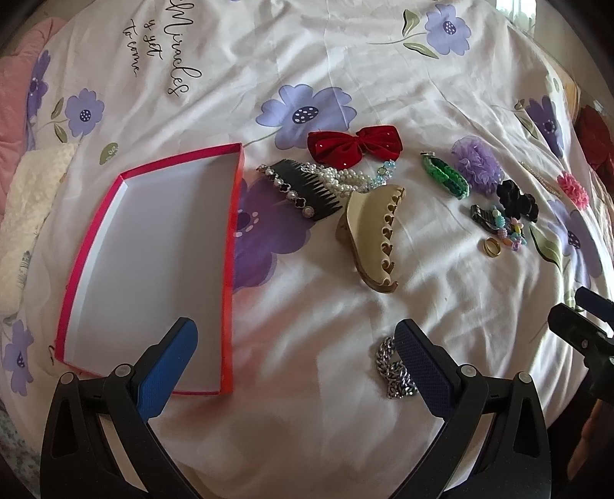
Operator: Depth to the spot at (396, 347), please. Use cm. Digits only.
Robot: 10.3
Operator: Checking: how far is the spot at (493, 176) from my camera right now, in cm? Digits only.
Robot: 20.5
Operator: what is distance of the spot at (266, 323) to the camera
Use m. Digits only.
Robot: 0.183
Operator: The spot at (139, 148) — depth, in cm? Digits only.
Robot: 32.3
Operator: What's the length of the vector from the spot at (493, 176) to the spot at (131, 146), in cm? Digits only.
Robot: 57.3
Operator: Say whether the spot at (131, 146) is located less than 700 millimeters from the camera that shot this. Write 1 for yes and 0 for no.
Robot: 1
